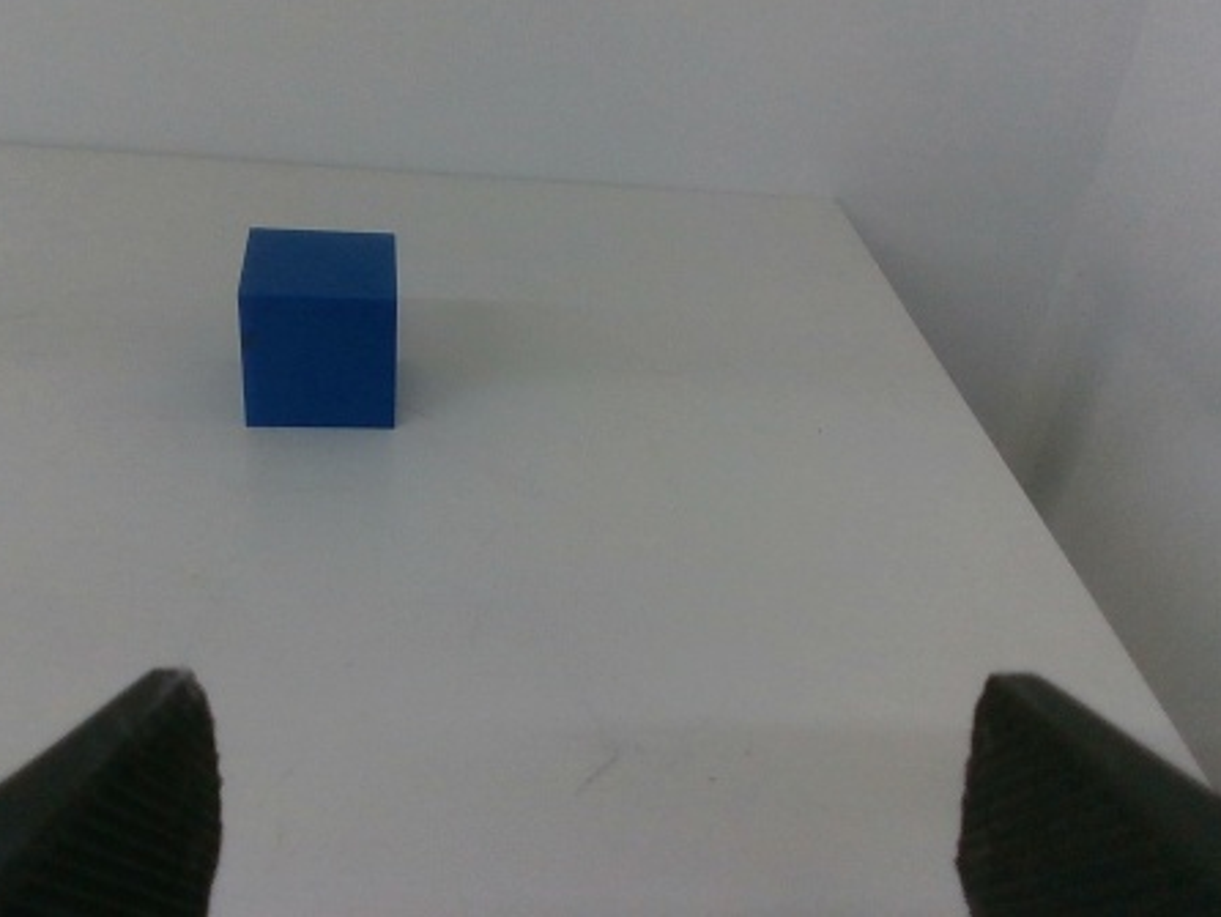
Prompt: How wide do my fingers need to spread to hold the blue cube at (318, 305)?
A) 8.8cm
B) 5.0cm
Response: B

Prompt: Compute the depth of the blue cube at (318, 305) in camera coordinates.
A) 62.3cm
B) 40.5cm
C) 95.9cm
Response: B

